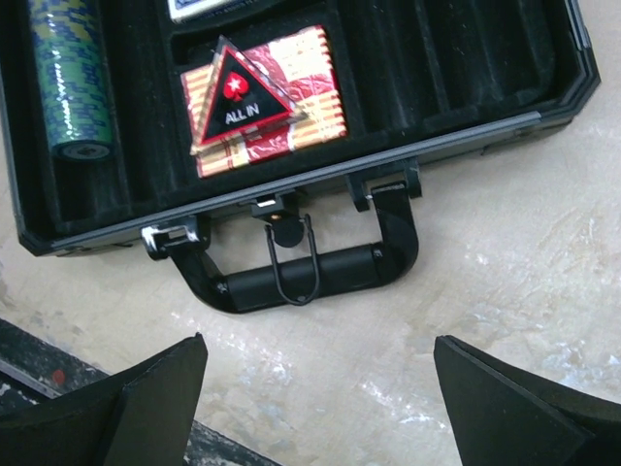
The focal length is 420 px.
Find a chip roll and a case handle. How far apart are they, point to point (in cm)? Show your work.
Chip roll: pixel (68, 73), depth ≈ 25.6 cm
Case handle: pixel (296, 272), depth ≈ 23.8 cm
Gap across the image ≈ 18.6 cm
Depth gap = 25.6 - 23.8 = 1.8 cm
Straight-line distance = √(gap across the image² + depth gap²) = √(18.6² + 1.8²) = 18.7 cm
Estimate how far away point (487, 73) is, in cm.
22.9
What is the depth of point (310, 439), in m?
0.256
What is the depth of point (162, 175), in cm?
26.7
